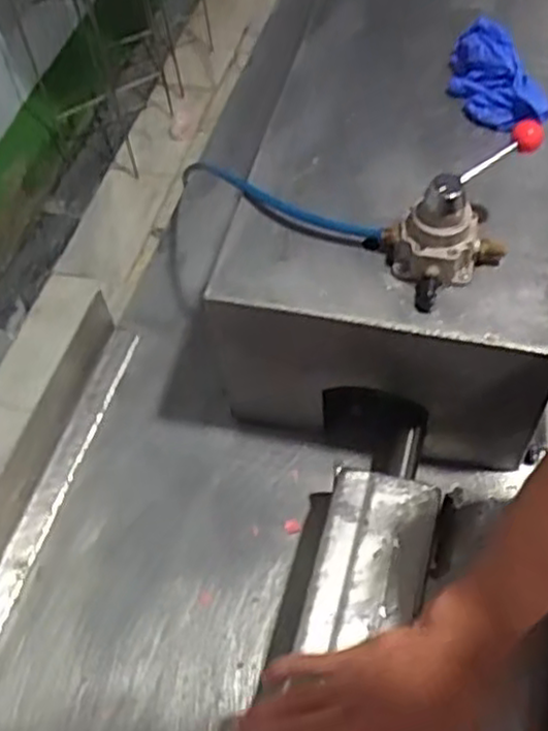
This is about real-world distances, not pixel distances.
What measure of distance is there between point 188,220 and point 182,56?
5.928 feet

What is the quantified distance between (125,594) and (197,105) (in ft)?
6.416

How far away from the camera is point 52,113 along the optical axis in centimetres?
218.5

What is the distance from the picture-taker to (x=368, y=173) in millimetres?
699

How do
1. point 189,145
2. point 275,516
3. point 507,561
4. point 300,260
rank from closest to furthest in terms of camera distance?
1. point 507,561
2. point 300,260
3. point 275,516
4. point 189,145

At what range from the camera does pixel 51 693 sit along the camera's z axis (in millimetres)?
672

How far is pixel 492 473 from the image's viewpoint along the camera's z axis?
2.491 ft

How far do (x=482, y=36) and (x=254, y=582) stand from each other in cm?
57.4

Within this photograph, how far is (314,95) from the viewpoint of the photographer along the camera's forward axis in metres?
0.769

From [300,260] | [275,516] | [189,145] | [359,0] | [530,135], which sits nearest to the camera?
[530,135]

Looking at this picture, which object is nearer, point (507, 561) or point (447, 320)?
point (507, 561)

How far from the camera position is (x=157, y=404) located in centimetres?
83.7

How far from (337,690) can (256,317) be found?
0.308 meters

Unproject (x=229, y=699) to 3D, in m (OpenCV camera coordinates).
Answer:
(-0.039, 0.295, 0.661)

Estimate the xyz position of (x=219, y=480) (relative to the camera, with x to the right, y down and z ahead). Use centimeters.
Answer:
(-5.6, 11.9, 77.6)

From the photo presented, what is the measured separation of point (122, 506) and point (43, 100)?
1.702 m

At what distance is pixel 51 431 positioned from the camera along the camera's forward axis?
803 millimetres

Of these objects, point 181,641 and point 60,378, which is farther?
point 60,378

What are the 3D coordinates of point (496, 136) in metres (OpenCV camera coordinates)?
(0.214, -0.219, 0.726)

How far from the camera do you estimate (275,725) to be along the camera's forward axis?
0.500m

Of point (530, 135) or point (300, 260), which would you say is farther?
point (300, 260)

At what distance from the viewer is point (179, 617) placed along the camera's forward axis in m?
0.702

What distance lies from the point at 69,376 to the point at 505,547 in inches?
20.33
